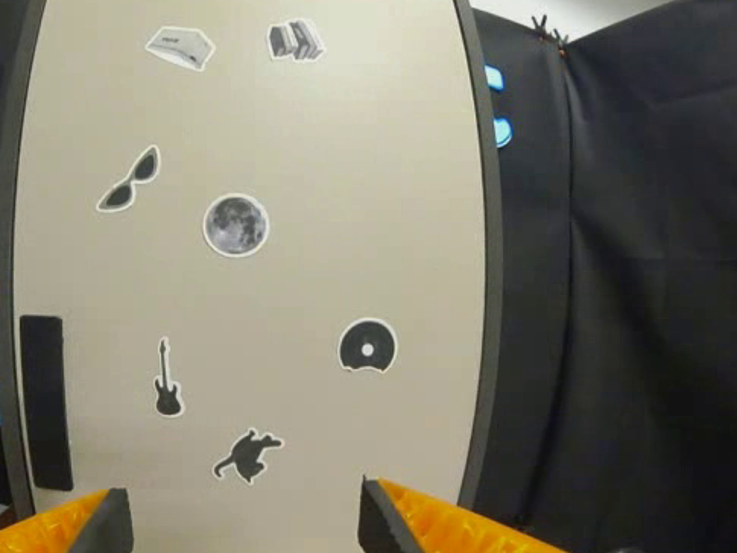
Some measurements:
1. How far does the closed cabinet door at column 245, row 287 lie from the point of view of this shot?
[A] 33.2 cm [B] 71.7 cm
[A] 33.2 cm
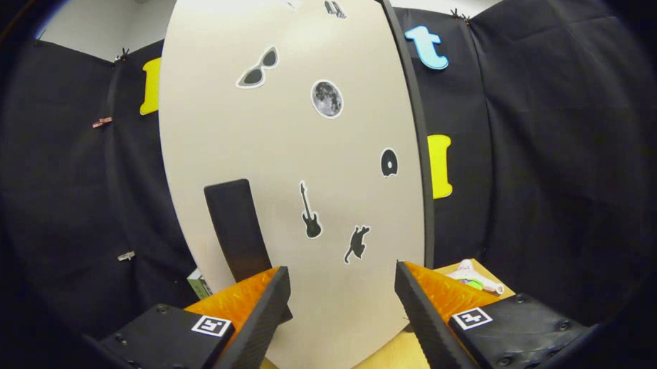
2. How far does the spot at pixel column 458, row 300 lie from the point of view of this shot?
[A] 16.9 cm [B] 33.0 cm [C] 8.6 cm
[C] 8.6 cm
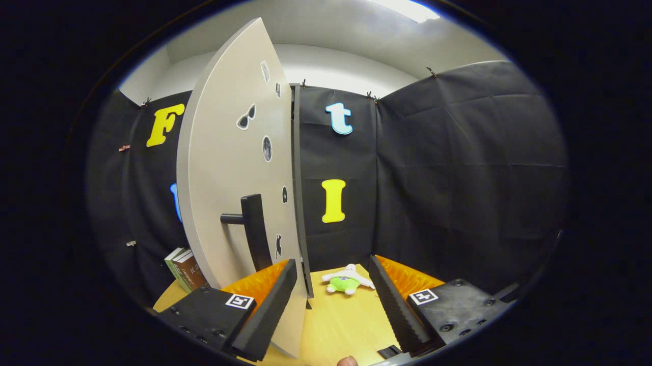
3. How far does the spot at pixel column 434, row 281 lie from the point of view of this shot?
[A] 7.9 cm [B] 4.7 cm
[A] 7.9 cm
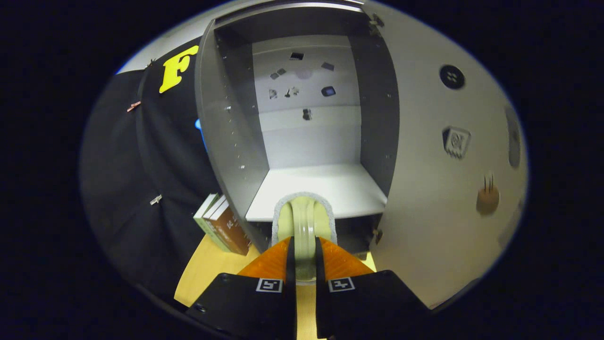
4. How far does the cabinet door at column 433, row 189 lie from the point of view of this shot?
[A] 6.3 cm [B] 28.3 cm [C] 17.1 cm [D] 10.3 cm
[C] 17.1 cm
